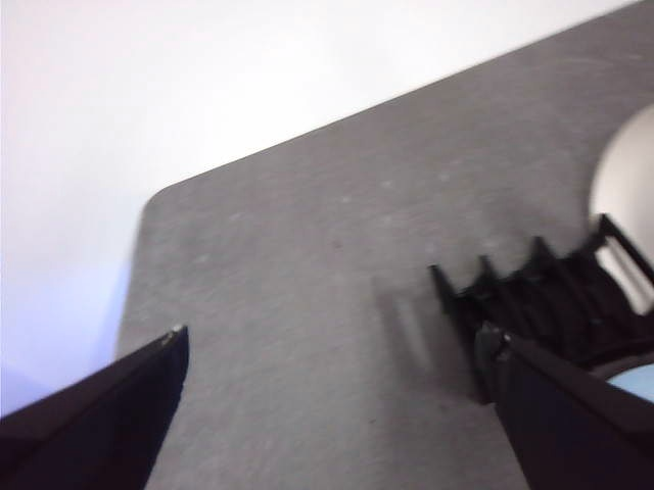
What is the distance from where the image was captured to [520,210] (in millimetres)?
577

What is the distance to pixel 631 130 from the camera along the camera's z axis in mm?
432

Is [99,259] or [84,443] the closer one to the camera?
[84,443]

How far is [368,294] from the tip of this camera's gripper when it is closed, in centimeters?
44.5

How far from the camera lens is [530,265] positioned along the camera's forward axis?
48.4 centimetres

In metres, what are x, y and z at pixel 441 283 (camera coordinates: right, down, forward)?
(0.106, 0.037, 0.460)

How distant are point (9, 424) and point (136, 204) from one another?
34.93 inches

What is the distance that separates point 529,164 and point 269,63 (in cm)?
42.1

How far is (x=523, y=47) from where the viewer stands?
779mm

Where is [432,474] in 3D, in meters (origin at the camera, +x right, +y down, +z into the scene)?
(0.090, 0.209, 0.426)

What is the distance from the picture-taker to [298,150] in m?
0.817

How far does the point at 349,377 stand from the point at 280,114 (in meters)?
0.487

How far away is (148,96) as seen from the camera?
2.433 ft

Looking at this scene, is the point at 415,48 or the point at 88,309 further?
the point at 88,309

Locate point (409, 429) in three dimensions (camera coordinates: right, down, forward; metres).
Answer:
(0.073, 0.181, 0.457)

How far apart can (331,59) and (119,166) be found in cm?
41.9

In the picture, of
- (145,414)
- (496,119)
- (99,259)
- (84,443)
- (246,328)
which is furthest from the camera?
(99,259)

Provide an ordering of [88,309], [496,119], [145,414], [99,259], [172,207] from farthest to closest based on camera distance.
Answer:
[88,309] → [99,259] → [172,207] → [496,119] → [145,414]

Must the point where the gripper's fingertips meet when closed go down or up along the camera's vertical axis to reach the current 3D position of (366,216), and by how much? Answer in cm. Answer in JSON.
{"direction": "up", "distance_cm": 6.8}

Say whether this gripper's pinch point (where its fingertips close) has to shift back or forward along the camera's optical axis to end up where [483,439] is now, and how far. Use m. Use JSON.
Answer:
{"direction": "forward", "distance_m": 0.297}

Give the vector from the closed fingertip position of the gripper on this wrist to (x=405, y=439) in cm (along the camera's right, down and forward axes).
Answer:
(6.9, 16.2, 32.0)

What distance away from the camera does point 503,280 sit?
0.507 metres

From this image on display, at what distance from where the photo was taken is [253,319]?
61.1 cm

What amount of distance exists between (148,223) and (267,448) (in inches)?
19.71

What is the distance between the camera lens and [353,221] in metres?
0.663

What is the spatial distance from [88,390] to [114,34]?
70.6 centimetres

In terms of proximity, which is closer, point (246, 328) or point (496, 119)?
point (246, 328)
